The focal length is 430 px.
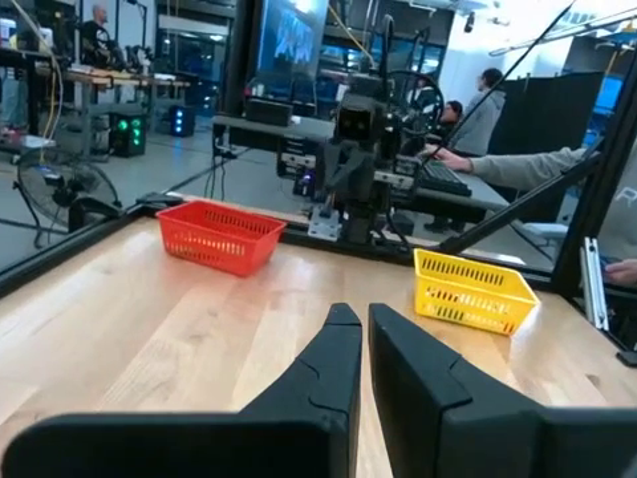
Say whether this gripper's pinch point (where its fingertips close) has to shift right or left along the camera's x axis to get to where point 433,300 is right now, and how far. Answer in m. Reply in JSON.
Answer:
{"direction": "right", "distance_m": 0.135}

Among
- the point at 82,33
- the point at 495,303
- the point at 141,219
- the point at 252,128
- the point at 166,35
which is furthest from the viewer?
the point at 166,35

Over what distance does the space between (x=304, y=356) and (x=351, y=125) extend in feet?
1.614

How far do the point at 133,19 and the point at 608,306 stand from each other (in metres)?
5.103

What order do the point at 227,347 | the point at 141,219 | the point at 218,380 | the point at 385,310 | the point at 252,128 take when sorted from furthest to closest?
the point at 252,128, the point at 141,219, the point at 227,347, the point at 218,380, the point at 385,310

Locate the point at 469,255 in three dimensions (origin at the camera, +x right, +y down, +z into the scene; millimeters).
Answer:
(266, 30, 759)

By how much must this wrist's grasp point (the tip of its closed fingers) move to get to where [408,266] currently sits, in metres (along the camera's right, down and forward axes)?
(0.141, 0.026, 0.616)

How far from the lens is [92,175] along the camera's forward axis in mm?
2357

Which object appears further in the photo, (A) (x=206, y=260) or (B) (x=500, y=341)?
(A) (x=206, y=260)

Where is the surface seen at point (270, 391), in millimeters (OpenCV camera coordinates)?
(-7, 23, 64)

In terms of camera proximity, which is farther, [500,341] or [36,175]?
[36,175]

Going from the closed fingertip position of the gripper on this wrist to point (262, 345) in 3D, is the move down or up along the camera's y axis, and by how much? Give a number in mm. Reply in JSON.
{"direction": "down", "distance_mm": 87}

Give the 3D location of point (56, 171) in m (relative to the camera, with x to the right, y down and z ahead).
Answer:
(-1.425, -0.364, 2.324)

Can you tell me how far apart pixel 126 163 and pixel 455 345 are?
4291 mm

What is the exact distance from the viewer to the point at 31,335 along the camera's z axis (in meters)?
0.379

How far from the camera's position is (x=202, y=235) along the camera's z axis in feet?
1.867

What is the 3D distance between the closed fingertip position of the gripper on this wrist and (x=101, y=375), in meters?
0.317

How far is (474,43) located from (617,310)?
4282 millimetres

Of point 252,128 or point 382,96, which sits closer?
point 382,96

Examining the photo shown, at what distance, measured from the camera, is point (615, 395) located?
0.457 meters

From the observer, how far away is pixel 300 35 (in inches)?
49.26

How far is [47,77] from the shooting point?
376.7 cm

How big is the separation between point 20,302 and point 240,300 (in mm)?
222

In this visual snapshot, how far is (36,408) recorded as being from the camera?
11.99 inches

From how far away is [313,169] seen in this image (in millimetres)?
557

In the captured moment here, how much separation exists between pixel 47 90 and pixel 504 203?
4198 millimetres

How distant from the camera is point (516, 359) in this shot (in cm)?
49.4
